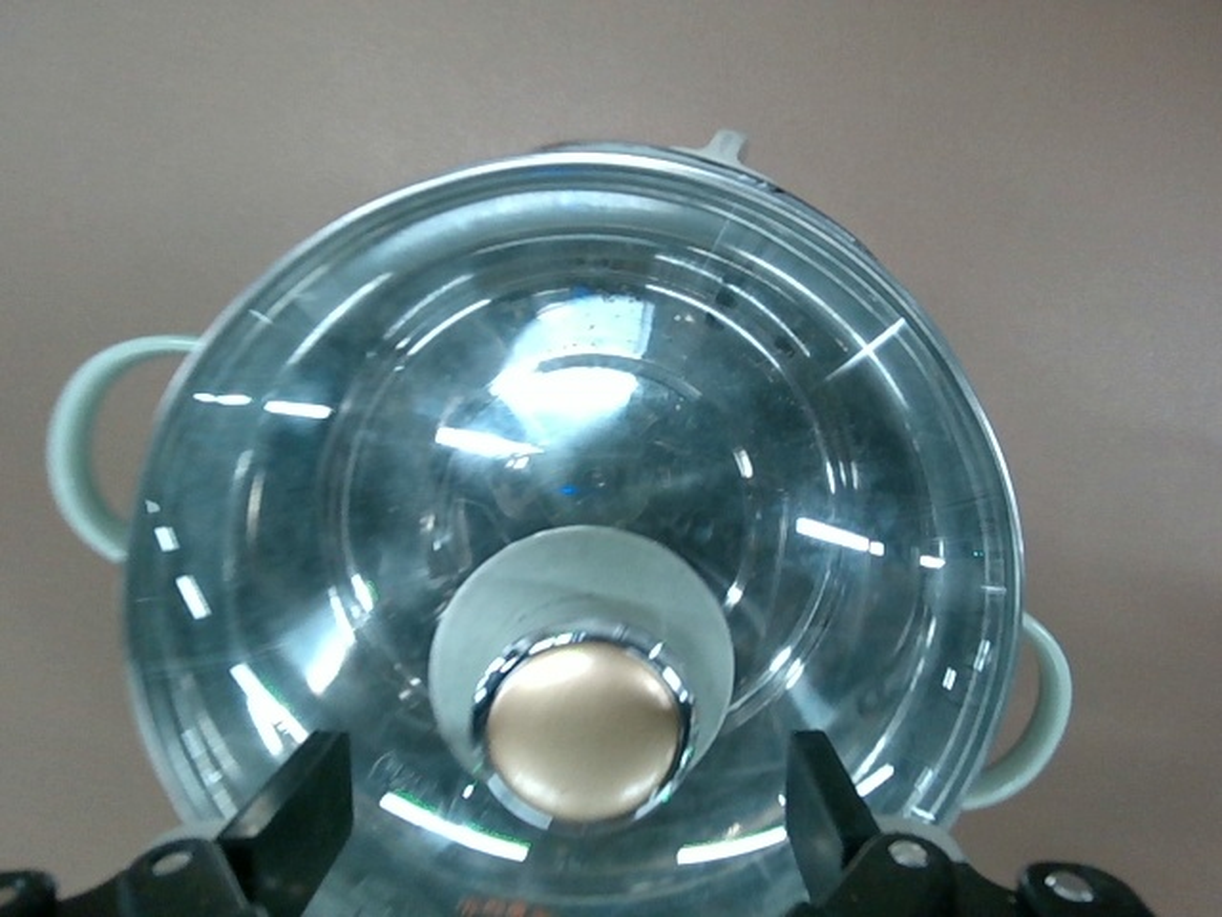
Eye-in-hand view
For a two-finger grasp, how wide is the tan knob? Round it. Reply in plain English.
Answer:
roughly 0.04 m
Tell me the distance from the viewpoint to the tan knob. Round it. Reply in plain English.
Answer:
Close to 0.14 m.
